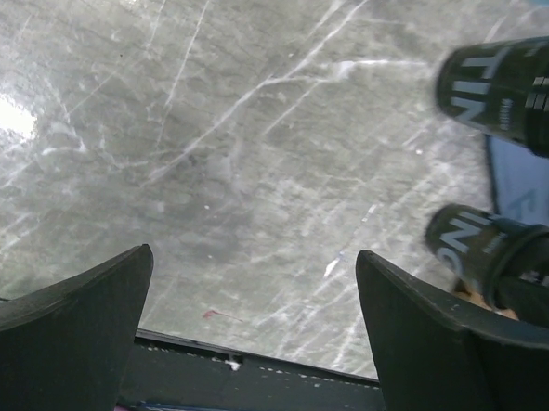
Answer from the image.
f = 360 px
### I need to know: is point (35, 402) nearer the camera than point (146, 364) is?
yes

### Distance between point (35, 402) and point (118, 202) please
Best guess: 187 millimetres.

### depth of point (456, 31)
Roughly 313 millimetres.

